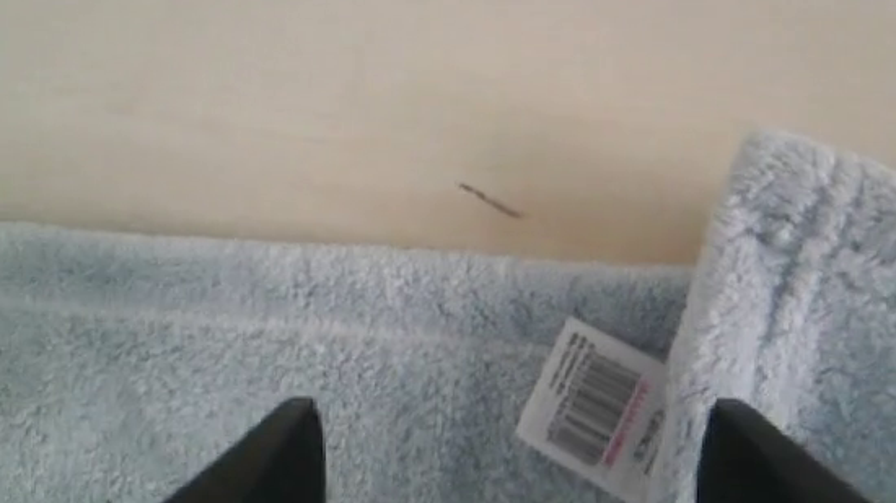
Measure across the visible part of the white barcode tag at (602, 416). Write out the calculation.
Physical span ≈ 3.0 cm
Edge pixels: (576, 470), (635, 351)
Span in the image = √((635 − 576)² + (470 − 351)²) = 133 px
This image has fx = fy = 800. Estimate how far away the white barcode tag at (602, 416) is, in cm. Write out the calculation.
Distance from the camera = focal length × physical span / span in the image = 800 × 3.0 / 133 = 18.0 cm
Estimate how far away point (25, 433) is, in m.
0.212
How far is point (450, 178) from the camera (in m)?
0.195
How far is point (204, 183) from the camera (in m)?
0.210
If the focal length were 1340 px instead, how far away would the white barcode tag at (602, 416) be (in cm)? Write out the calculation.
Distance from the camera = focal length × physical span / span in the image = 1340 × 3.0 / 133 = 30.2 cm
